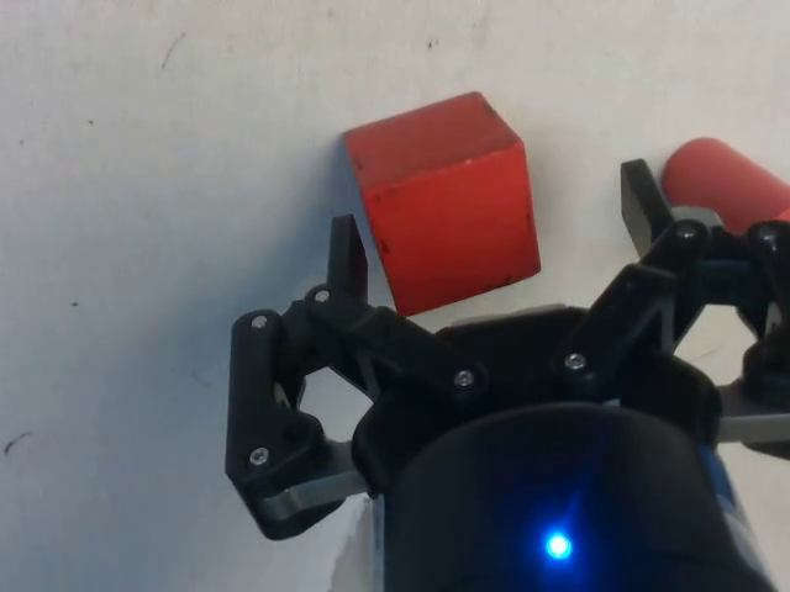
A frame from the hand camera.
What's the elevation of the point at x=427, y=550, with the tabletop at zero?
7.0 inches

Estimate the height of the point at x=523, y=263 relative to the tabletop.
1.9 inches

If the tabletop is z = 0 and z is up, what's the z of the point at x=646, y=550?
7.4 inches

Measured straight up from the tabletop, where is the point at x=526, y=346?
5.2 inches

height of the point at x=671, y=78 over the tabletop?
0.0 inches

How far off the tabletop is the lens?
9.7 inches

